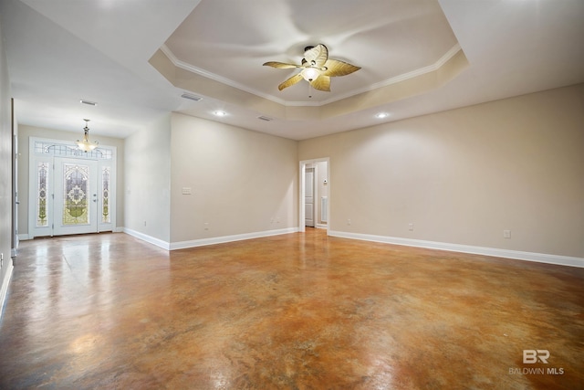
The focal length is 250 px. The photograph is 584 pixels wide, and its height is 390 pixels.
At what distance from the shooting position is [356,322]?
2244 mm

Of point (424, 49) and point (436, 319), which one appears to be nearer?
point (436, 319)

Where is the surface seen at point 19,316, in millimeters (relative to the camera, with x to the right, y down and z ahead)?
(-2572, 1146, 2363)

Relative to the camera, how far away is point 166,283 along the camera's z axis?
10.7 ft

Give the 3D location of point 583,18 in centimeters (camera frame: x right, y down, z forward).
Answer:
(293, -177, 251)

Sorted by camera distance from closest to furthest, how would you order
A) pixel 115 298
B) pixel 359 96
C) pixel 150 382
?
pixel 150 382 < pixel 115 298 < pixel 359 96

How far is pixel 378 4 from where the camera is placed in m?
2.80

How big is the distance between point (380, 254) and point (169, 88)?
4.80 m

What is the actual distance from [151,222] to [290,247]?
3.38m

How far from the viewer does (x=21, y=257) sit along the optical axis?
4559 millimetres

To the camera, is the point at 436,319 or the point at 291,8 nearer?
the point at 436,319

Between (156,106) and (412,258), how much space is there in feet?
18.7

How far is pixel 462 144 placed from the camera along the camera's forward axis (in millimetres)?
5020

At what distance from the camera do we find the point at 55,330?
7.00 feet

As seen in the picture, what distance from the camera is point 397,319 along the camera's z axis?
232 centimetres

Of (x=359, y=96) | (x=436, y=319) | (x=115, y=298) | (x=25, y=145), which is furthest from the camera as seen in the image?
(x=25, y=145)

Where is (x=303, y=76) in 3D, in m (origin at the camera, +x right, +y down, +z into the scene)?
(0.17, -1.78, 3.75)

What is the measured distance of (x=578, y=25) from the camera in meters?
2.61

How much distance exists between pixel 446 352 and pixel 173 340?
2.07 metres

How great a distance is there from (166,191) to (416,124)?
5.68m

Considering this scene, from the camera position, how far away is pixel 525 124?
4402 millimetres

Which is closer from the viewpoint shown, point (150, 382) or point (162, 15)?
point (150, 382)

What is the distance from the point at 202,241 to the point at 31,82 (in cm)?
391
